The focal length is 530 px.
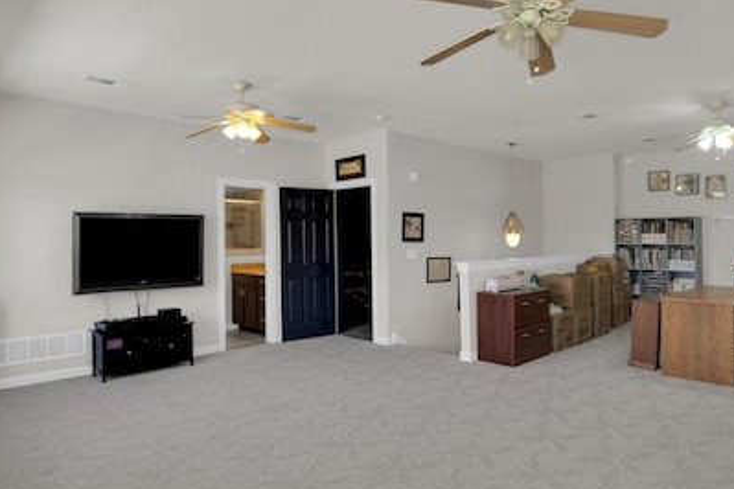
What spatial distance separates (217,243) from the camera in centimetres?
660

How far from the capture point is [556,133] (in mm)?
6882

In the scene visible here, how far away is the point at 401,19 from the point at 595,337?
17.0 feet

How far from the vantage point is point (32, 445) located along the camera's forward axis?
12.5 ft

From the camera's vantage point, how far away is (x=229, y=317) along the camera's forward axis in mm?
8515

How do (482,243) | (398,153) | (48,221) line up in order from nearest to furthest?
(48,221) < (398,153) < (482,243)

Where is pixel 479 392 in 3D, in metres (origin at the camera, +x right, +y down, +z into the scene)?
(1.00, 1.28, 4.61)

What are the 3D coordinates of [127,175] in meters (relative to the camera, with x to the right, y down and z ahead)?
(-2.52, -0.75, 6.01)

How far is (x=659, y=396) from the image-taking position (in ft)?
14.1

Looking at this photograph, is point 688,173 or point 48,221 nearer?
point 48,221

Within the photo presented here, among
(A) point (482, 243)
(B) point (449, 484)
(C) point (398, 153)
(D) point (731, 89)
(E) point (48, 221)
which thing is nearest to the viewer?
(B) point (449, 484)

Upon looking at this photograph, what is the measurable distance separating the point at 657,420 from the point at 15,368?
563 cm

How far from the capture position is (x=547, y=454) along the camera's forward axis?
3254 millimetres

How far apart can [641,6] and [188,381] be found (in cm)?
488

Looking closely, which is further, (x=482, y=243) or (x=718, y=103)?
(x=482, y=243)

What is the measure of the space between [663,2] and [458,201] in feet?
16.2

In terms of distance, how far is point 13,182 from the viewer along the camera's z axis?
5382 millimetres

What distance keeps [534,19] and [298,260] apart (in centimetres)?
526

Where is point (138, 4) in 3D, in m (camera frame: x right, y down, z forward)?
(-1.31, -1.40, 3.23)

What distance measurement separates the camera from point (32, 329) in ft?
18.0

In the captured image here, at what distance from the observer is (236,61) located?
4.20m

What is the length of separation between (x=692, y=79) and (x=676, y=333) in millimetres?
2334

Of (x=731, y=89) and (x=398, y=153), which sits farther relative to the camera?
(x=398, y=153)
